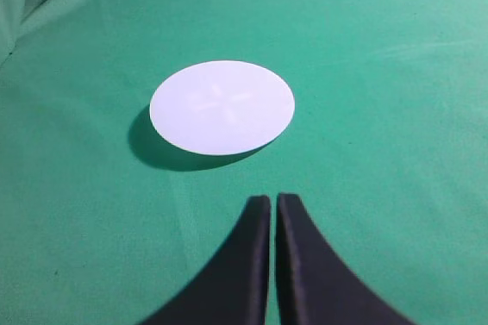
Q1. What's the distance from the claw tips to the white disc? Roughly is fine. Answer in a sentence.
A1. The Euclidean distance from the gripper fingertips to the white disc is 23 cm.

